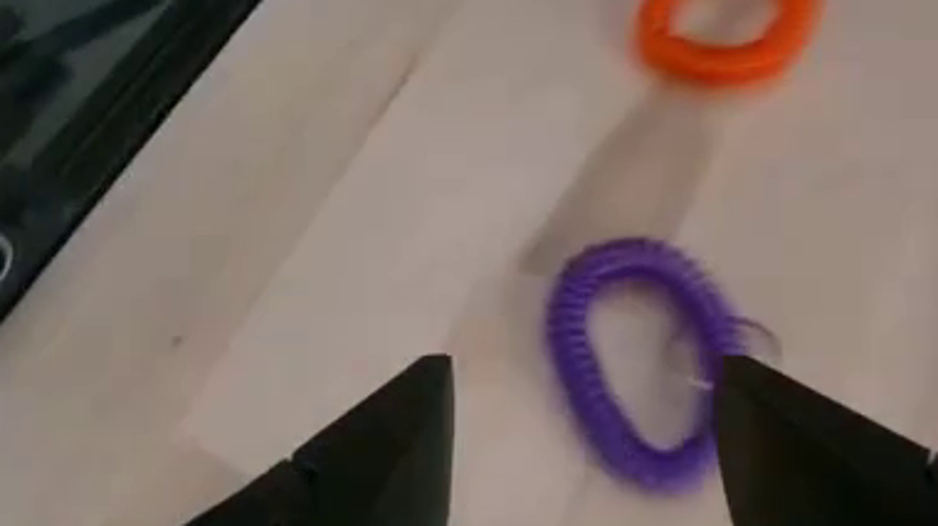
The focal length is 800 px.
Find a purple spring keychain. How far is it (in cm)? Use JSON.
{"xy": [630, 260], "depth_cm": 19.0}
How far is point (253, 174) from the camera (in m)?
0.205
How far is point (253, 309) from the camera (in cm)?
18.8
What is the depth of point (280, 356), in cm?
18.3
